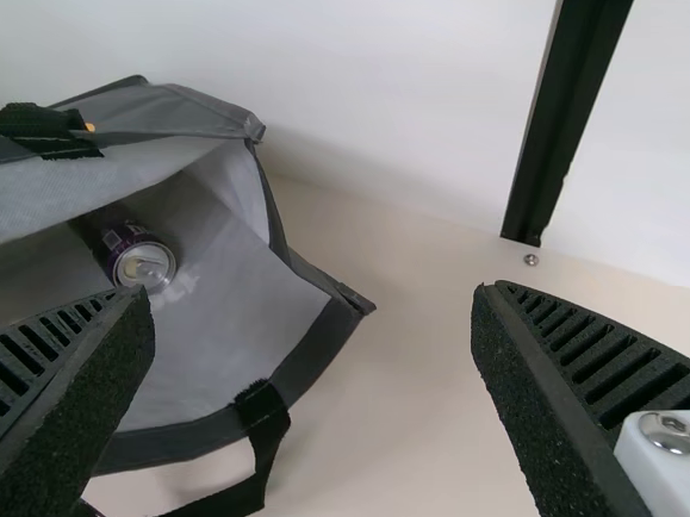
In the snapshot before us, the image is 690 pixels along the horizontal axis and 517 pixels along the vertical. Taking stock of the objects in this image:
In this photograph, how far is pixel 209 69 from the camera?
48.3 centimetres

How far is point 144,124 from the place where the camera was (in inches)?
12.28

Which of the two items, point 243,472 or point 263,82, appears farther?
point 263,82

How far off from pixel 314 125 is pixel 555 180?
237mm

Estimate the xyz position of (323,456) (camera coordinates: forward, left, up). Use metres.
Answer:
(0.358, 0.017, -0.153)

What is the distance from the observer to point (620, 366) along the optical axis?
0.078 meters

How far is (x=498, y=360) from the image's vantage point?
0.322 feet

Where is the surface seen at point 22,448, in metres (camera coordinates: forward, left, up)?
(0.065, 0.045, -0.027)

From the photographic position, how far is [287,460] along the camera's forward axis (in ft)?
1.175

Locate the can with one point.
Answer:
(144, 261)

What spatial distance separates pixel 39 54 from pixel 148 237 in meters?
0.371

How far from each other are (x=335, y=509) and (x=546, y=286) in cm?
27.0

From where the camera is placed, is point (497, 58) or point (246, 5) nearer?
point (497, 58)

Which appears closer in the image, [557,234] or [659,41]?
[659,41]

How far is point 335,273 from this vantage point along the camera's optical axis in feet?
1.529

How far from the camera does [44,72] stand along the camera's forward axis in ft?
2.027

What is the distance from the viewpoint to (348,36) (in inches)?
15.18

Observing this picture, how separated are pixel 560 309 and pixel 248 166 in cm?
18.5
